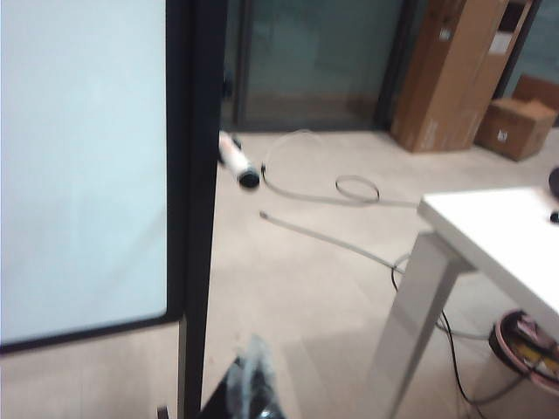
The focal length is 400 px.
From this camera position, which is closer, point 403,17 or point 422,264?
point 422,264

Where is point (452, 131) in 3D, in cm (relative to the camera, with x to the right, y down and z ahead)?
(111.7, -51.3, 265.9)

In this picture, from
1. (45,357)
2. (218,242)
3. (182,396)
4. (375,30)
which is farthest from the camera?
(375,30)

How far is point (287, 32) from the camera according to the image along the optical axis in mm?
2224

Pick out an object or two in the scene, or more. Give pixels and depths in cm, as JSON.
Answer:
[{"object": "white desk", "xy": [498, 231], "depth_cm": 45.2}]

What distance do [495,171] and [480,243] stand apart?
2537 mm

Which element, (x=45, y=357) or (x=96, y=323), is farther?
(x=45, y=357)

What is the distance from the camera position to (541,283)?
380mm

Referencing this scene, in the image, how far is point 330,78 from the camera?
249.0cm

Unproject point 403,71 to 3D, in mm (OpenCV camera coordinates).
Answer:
(793, -911, 2648)

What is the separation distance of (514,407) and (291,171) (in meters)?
1.46

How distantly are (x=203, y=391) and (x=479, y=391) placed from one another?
2.455ft

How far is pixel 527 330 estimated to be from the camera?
1.01 m

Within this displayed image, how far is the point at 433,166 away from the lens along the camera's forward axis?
255.9cm

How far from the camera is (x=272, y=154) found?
2.29 meters

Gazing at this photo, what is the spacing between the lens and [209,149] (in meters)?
0.30

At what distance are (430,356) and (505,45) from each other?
6.829 feet

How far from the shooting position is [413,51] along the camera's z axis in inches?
100.06
